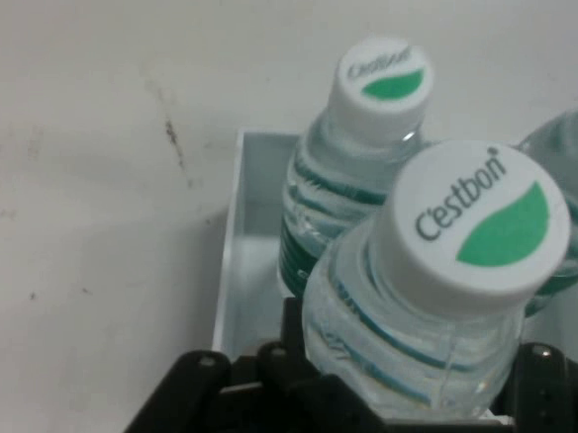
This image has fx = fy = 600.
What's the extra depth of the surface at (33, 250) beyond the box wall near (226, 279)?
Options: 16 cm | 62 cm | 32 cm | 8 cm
8 cm
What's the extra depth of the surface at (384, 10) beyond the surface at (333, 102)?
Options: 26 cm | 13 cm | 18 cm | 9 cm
26 cm
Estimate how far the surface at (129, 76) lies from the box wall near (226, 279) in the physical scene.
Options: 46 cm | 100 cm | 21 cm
21 cm
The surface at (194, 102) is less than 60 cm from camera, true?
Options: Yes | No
Yes
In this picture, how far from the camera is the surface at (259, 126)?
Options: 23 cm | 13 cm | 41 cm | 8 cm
41 cm
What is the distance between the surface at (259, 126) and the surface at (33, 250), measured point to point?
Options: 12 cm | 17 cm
17 cm
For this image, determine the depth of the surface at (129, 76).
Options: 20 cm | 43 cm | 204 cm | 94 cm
43 cm
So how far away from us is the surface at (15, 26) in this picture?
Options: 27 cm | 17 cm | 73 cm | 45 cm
45 cm
